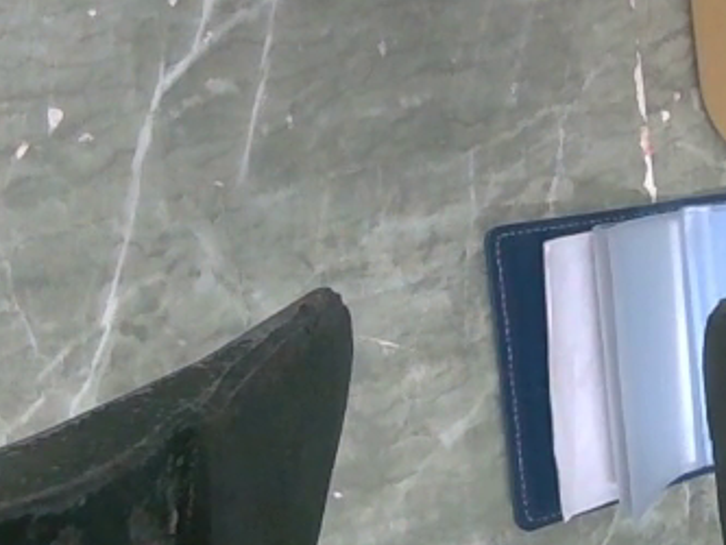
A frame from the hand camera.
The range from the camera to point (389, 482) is thirty-three centimetres.
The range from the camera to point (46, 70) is thirty centimetres.
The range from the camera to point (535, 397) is thirty-two centimetres.
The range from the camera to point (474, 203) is thirty-two centimetres.
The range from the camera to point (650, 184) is thirty-three centimetres.
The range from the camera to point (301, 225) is thirty-one centimetres.
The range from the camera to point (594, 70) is thirty-two centimetres.
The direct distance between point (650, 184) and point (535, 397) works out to nine centimetres.
